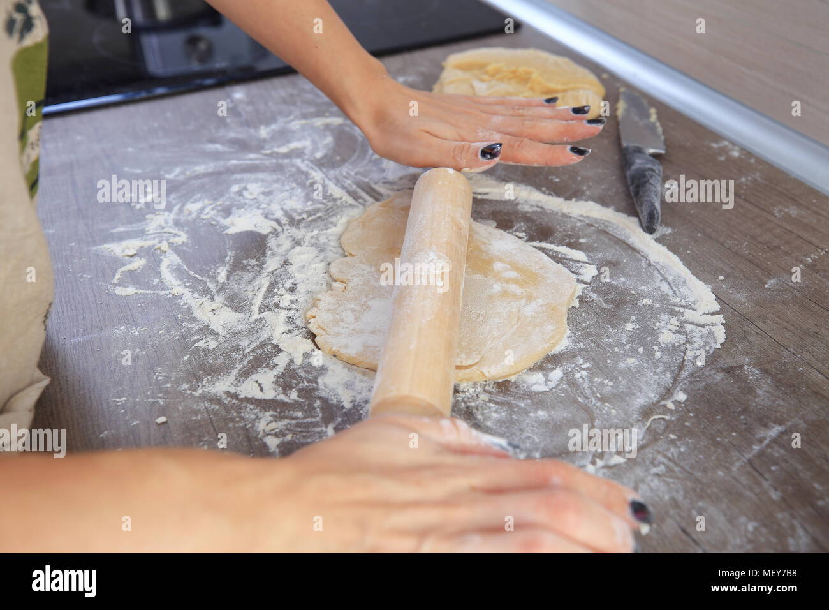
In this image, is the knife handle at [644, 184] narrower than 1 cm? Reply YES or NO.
NO
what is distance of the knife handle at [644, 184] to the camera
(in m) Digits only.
1.003
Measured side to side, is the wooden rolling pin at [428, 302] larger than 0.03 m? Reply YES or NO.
YES
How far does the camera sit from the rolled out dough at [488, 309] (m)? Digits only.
0.859
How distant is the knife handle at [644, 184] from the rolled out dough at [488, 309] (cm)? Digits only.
24.7
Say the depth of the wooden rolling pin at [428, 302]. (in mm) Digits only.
796
